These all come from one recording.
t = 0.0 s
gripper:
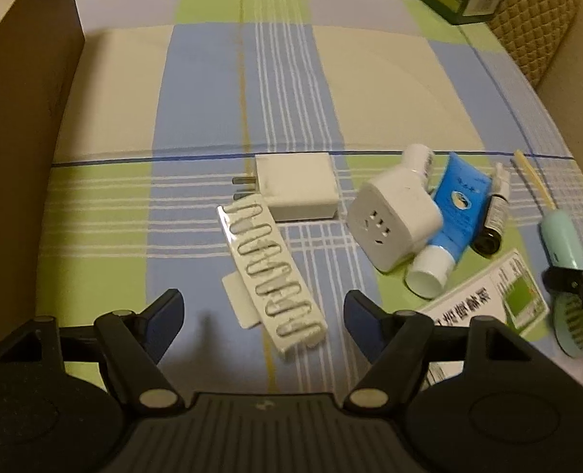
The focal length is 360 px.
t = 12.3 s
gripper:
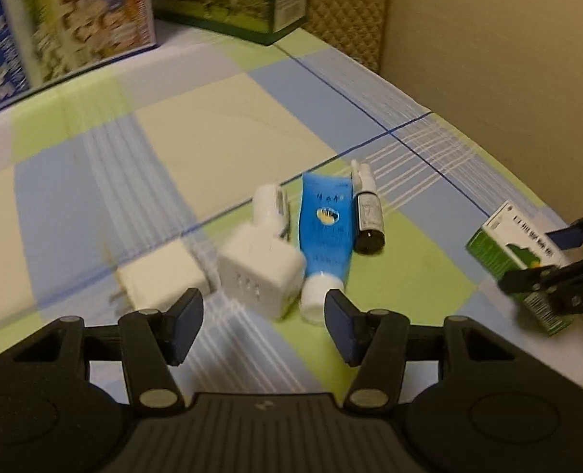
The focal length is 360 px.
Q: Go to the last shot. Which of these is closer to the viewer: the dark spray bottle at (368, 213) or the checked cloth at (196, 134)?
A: the dark spray bottle
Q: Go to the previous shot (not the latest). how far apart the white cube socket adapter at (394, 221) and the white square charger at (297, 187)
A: 6.4 cm
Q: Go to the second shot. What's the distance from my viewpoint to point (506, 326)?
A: 24.7 cm
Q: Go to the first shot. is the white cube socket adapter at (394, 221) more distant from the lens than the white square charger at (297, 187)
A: no
